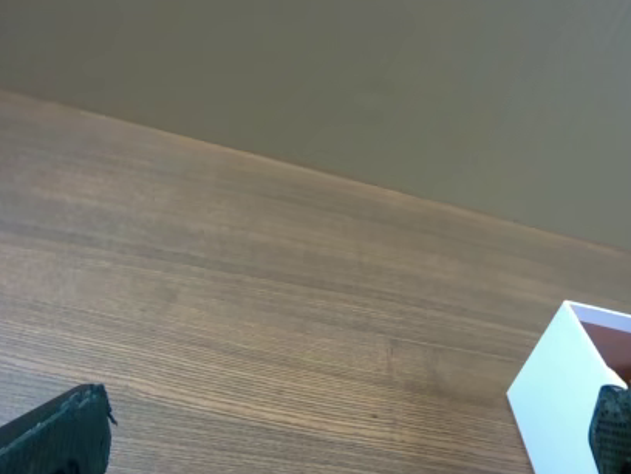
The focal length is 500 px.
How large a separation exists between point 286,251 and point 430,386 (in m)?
0.177

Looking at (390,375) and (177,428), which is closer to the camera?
(177,428)

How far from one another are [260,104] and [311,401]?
0.378m

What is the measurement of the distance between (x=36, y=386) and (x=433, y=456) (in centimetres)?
23.2

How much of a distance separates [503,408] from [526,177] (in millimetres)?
351

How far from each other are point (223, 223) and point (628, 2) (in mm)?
475

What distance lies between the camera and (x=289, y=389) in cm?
32.5

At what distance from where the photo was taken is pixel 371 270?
0.464m

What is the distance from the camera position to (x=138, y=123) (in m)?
0.612

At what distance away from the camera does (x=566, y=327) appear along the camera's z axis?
303mm

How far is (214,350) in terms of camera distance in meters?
0.338

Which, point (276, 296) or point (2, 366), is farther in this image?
point (276, 296)

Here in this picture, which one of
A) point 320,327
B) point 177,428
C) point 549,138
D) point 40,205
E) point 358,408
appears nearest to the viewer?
point 177,428

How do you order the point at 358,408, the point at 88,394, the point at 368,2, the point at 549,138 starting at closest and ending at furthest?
the point at 88,394
the point at 358,408
the point at 368,2
the point at 549,138

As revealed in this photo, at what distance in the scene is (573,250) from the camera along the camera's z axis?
24.26 inches

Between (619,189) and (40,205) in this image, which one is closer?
(40,205)

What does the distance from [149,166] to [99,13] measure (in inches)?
7.03

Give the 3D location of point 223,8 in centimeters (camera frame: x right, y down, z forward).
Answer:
(-9.7, -24.3, 53.8)

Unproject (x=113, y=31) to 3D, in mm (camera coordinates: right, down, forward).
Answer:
(-219, -223, 560)

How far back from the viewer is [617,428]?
8.3cm

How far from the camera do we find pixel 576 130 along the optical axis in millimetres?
575

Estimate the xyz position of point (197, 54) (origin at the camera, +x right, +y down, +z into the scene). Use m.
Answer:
(-0.130, -0.202, 0.566)

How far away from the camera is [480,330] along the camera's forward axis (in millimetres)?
425
